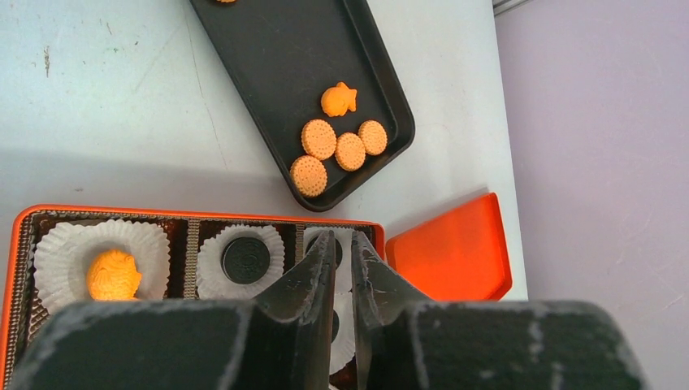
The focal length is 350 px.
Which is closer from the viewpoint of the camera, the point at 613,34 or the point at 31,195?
the point at 31,195

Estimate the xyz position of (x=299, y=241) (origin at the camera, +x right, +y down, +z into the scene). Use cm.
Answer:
(-4.7, 4.6, 35.2)

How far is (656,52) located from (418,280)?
59.6 centimetres

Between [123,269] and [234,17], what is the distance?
0.889 feet

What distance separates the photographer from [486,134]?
0.703 metres

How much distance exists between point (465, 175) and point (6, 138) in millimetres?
609

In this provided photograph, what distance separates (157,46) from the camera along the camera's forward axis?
317 mm

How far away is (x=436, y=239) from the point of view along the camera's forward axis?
0.569m

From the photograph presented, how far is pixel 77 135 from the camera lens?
0.275 m

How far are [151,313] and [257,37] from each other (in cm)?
40.5

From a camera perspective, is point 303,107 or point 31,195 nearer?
point 31,195

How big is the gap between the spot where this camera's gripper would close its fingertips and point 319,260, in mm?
42

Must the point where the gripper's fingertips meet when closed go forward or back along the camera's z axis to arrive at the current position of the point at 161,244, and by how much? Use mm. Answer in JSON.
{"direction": "forward", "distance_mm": 131}

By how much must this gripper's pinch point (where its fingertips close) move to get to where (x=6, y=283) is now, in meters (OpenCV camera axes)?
(-0.201, 0.034, 0.057)

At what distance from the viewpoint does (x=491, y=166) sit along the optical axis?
0.710 metres

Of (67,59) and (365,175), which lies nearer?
(67,59)

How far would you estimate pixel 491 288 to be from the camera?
675 mm

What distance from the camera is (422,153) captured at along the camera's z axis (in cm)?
56.1

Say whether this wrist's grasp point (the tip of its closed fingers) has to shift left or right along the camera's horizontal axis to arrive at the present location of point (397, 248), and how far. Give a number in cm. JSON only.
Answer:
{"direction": "right", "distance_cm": 7.6}

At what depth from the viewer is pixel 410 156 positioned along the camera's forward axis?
54.2 cm

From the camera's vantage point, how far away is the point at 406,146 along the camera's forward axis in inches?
19.73

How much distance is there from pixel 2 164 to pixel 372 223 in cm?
32.0

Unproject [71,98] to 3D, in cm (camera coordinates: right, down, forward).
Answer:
(-21.8, -7.7, 27.4)

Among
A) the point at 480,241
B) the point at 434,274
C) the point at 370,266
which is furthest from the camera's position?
the point at 480,241

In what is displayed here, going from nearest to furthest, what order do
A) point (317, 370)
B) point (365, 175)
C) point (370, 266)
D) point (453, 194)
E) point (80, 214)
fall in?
1. point (317, 370)
2. point (370, 266)
3. point (80, 214)
4. point (365, 175)
5. point (453, 194)

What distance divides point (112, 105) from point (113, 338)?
1.072 feet

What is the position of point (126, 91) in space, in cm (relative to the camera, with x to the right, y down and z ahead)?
(-19.0, -9.0, 29.9)
